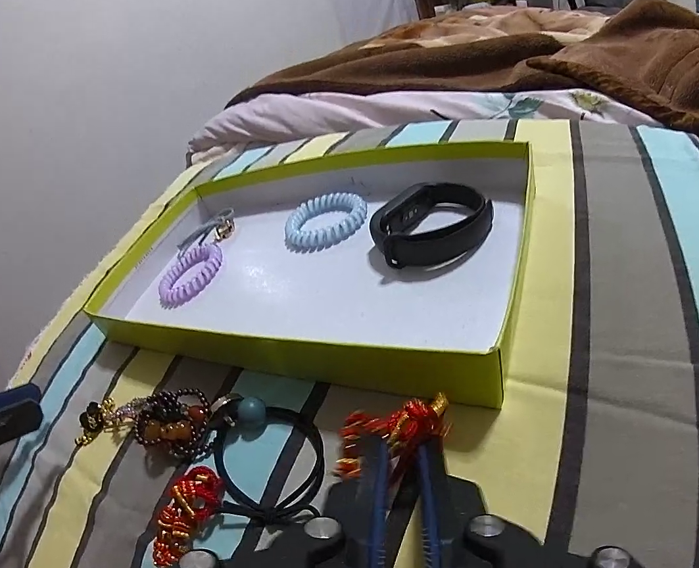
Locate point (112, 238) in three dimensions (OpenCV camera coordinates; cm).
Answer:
(-81.9, -18.6, 122.5)

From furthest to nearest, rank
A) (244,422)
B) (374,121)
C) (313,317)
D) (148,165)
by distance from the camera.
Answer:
(148,165)
(374,121)
(313,317)
(244,422)

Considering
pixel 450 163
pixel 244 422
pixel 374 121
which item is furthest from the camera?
pixel 374 121

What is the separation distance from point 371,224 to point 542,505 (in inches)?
6.11

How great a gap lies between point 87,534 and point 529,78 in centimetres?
65.9

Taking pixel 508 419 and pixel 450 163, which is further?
pixel 450 163

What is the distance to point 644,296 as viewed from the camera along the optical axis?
142mm

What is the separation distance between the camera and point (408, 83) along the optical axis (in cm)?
63.2

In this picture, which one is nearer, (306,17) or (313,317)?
(313,317)

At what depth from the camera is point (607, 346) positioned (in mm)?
132

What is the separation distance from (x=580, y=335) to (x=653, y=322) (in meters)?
0.03

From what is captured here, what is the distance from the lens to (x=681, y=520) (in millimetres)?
75

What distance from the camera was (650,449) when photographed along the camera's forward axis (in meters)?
0.10

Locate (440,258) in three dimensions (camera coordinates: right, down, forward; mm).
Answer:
(44, -13, 193)

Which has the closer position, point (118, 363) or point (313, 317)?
point (313, 317)

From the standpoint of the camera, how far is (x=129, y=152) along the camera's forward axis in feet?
3.92

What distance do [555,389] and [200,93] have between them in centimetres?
156.0

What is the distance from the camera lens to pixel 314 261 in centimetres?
23.4

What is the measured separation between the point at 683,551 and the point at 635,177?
22.0 cm

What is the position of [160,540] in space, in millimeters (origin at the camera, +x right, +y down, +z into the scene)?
(-80, 97, 125)

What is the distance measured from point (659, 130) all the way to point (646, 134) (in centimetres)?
2.0

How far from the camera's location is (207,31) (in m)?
1.25

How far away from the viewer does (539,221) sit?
20.1 cm
